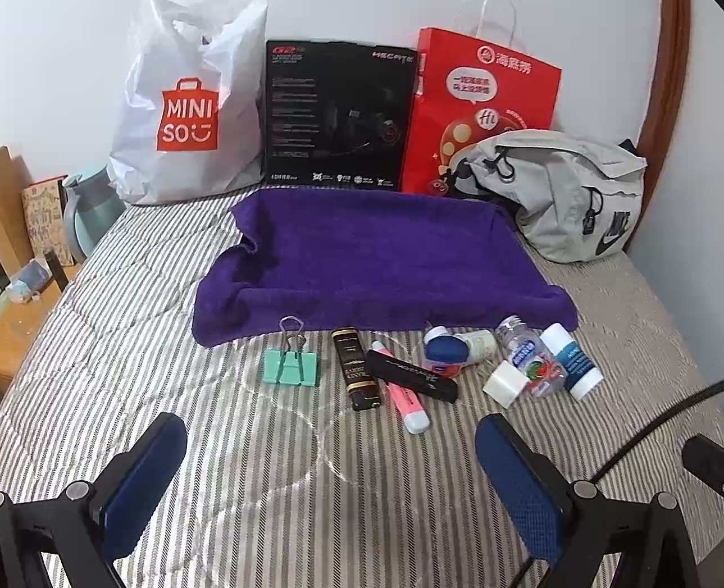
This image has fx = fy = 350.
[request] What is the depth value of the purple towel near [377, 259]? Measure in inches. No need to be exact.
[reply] 15 in
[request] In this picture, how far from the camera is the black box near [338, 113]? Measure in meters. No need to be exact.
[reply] 0.45 m
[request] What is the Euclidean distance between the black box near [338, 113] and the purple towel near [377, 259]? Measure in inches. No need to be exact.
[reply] 9 in
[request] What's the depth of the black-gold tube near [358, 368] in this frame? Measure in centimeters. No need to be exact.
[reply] 27 cm
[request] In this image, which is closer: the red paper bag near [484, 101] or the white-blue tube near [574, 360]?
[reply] the white-blue tube
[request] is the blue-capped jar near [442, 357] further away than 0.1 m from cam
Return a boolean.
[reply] true
